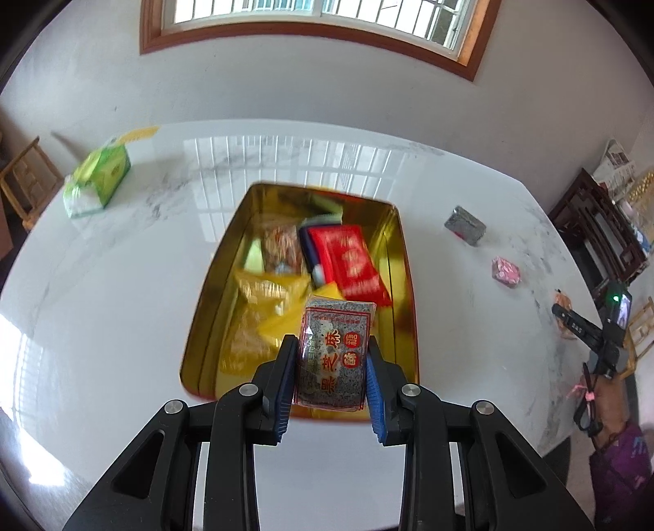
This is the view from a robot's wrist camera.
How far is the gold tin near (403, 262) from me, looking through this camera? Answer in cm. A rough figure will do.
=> The depth is 24cm.
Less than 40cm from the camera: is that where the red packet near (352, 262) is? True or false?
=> True.
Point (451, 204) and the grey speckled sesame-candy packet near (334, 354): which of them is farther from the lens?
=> Point (451, 204) lies farther out.
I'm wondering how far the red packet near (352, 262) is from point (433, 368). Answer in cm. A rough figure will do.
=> 14cm
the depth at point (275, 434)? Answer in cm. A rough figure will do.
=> 6cm.
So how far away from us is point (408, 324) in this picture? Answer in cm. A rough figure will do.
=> Depth: 20cm.
